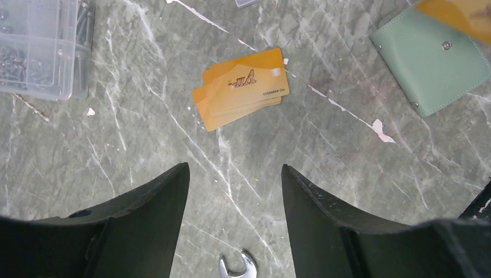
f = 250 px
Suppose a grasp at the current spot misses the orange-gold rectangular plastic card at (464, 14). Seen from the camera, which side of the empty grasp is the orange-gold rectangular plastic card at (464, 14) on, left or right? Right.
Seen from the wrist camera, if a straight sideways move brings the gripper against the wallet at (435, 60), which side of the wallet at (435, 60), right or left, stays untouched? Right.
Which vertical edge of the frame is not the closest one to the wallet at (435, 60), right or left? Left.
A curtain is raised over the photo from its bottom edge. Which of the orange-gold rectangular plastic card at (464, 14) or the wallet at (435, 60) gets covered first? The wallet.
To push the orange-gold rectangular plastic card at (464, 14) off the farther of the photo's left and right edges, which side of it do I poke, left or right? Right.
